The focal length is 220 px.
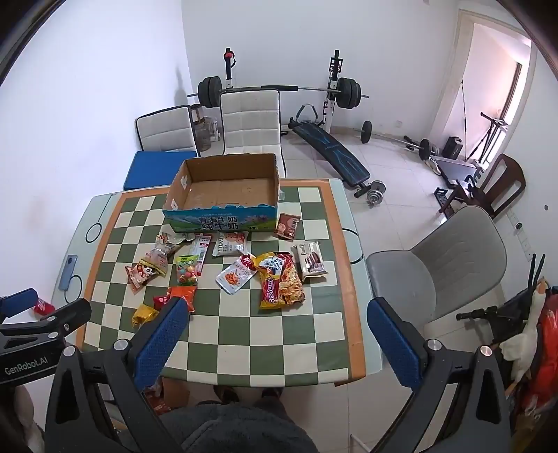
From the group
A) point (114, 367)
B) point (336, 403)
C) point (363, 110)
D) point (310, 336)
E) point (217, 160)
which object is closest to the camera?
point (114, 367)

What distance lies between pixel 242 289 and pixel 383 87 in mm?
2560

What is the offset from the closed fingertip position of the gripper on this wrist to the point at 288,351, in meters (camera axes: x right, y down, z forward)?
(0.027, 0.235, 0.326)

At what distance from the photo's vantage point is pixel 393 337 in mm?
81

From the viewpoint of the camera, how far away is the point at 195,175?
743 mm

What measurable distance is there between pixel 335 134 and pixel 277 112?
1.389 metres

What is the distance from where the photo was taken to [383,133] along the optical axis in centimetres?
231.1

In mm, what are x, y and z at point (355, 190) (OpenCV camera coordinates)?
(699, -407, 1790)

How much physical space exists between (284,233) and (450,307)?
2.634 ft

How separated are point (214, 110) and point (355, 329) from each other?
8.040 ft

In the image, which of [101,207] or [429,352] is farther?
[101,207]

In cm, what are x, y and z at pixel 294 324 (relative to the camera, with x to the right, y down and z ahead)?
(4.2, 21.5, 49.4)

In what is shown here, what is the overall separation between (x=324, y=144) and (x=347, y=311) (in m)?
1.739

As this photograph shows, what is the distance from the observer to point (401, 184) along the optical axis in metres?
1.886

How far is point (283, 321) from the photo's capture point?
498 mm

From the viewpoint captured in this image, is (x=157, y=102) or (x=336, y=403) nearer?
(x=336, y=403)

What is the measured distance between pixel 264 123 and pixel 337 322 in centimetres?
128.4

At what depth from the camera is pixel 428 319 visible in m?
0.734

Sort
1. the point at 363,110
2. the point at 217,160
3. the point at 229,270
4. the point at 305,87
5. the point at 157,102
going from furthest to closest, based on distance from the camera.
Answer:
the point at 363,110, the point at 305,87, the point at 157,102, the point at 217,160, the point at 229,270

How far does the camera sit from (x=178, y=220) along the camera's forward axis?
0.582 metres

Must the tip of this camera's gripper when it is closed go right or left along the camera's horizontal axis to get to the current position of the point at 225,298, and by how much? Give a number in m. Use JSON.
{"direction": "left", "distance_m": 0.134}

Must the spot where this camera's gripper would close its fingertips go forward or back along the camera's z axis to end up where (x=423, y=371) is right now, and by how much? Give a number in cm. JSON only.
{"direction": "back", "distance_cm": 7.3}

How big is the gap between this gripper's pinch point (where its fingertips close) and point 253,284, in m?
0.436

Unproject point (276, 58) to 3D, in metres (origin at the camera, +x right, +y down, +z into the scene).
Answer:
(-0.011, -1.757, 1.577)

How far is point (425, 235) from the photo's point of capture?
1536 millimetres

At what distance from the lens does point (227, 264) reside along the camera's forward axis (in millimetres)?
584
